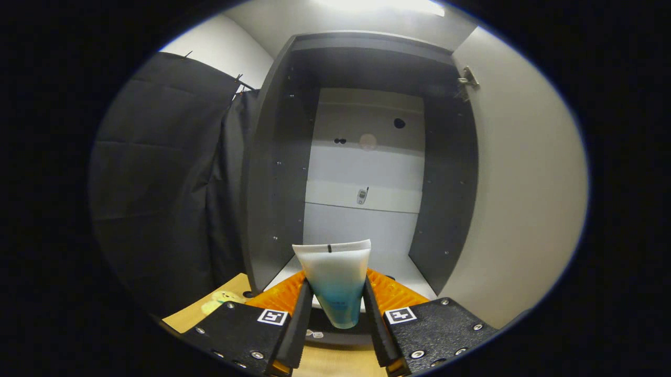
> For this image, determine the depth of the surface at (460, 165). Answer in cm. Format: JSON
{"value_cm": 25.7}
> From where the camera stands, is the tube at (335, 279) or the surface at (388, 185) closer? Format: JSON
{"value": "tube at (335, 279)"}
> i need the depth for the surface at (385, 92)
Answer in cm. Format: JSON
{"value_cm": 46.0}
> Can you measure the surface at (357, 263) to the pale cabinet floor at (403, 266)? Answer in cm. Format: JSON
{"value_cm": 37.6}
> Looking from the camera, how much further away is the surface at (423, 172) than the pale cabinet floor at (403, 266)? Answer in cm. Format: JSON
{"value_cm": 6.1}
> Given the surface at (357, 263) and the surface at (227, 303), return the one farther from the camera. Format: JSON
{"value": "surface at (357, 263)"}
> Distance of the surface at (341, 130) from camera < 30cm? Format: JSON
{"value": false}
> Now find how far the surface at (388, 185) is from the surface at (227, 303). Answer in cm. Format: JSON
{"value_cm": 46.9}
